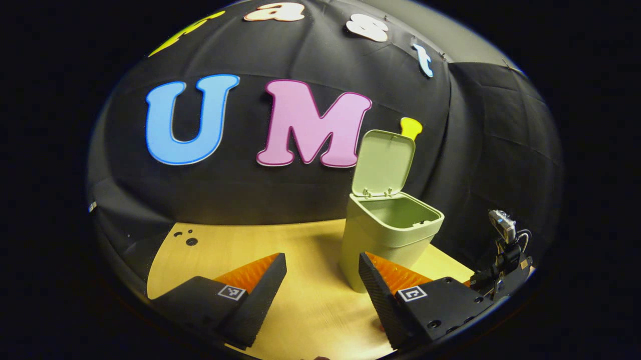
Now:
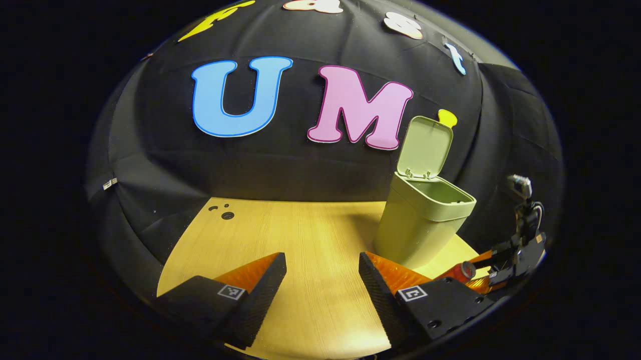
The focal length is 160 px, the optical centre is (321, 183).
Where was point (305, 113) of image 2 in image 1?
[254, 135]
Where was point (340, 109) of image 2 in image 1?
[290, 128]
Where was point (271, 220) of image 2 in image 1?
[233, 246]
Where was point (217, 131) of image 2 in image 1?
[169, 158]
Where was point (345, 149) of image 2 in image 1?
[299, 171]
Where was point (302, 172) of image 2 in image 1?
[257, 196]
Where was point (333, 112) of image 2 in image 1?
[283, 132]
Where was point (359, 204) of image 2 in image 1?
[323, 223]
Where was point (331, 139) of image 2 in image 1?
[283, 162]
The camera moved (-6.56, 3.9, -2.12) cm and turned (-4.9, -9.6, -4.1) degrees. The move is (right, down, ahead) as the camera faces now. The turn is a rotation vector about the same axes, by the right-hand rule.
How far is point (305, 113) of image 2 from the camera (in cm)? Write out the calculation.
Same point in image 1: (254, 135)
Lens distortion: too large to triangulate
Depth by eye ≈ 45.7 cm
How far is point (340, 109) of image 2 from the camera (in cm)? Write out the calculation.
Same point in image 1: (290, 128)
Lens distortion: too large to triangulate
Depth by eye ≈ 46.5 cm
